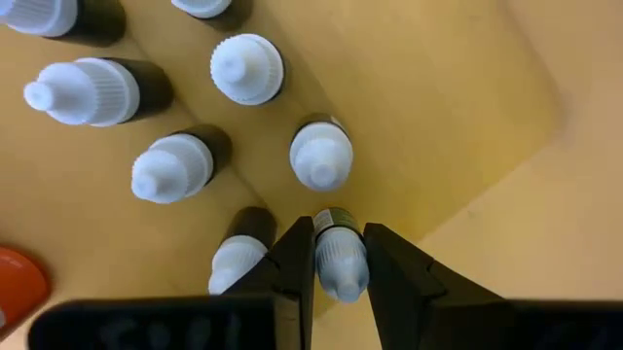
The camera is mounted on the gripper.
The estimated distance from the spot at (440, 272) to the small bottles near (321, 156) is 0.038 m.
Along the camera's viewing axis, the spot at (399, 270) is 0.071 m out.
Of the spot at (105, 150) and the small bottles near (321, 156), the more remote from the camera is the spot at (105, 150).
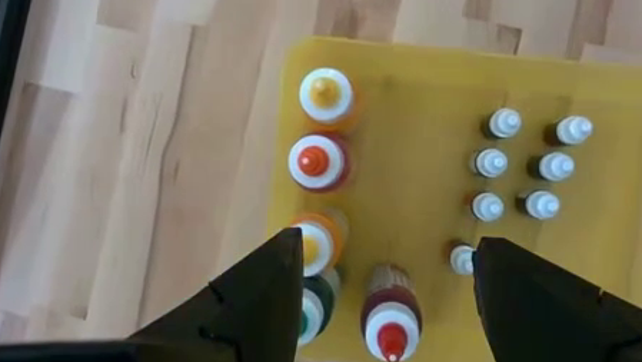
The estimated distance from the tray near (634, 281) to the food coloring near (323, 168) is 0.241 m.
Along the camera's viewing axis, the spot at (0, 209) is 0.367 m out.
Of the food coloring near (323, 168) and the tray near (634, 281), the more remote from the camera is the tray.
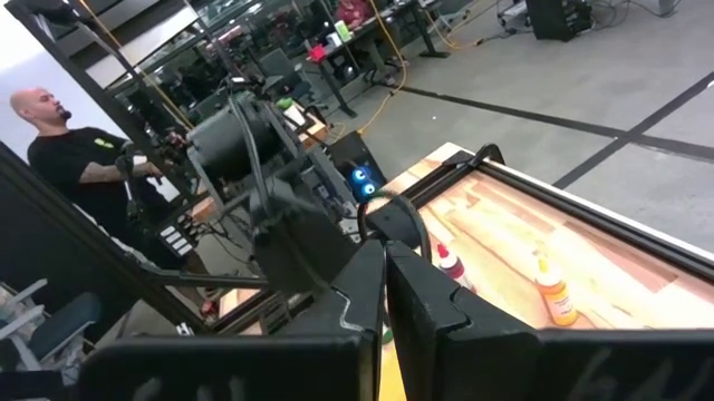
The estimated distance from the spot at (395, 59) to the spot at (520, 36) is 1.704 m.
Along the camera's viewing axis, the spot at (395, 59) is 5.021 m out.
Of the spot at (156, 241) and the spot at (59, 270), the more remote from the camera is the spot at (59, 270).
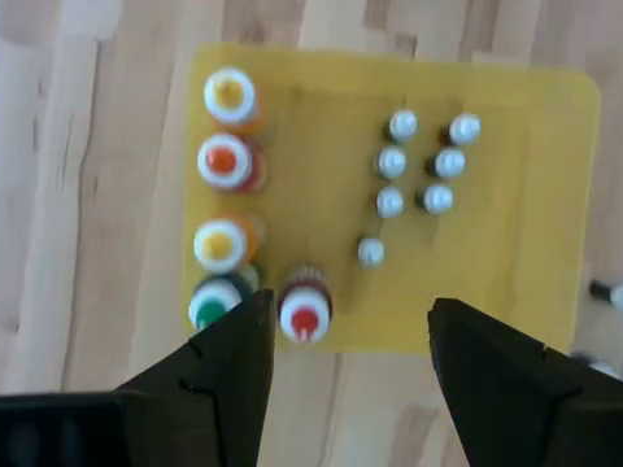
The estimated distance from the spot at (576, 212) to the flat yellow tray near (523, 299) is 0.081 m.
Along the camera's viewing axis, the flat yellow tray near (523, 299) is 0.334 m out.
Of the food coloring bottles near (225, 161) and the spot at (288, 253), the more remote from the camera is the spot at (288, 253).
